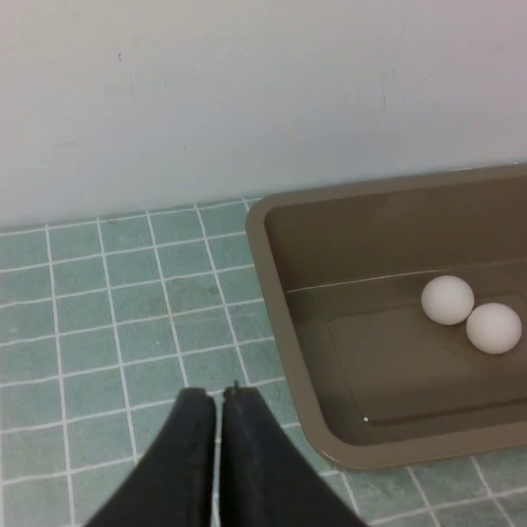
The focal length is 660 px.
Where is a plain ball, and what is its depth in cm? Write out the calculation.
Location: (448, 301)
Edge pixels: (421, 300), (473, 300)
Apparent size = 473 - 421 = 52 px
Actual size ~ 4.0 cm
Depth = focal length * actual size / apparent size = 660 * 4.0 / 52 = 50.8 cm
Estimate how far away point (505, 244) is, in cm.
58.6
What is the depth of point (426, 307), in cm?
55.0
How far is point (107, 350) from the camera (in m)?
0.536
